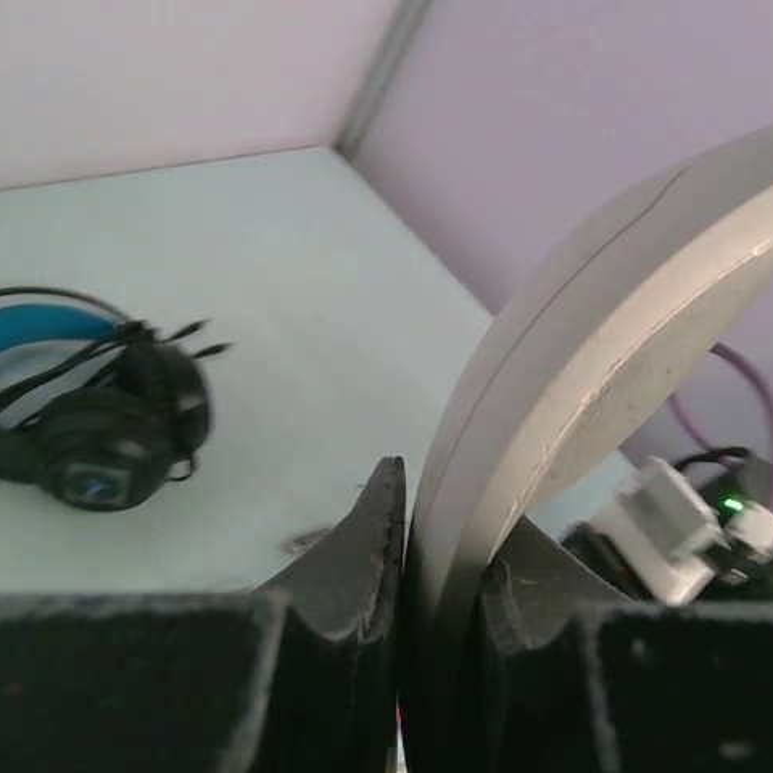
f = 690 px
(1) Where should a robot be, right or left of the earcup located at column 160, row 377, to pull it away from the side edge of the picture it's nearest?
Solution: Right.
(2) Would a person facing the camera need to reach to their left to get the straddled ear cup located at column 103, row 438?
Solution: No.
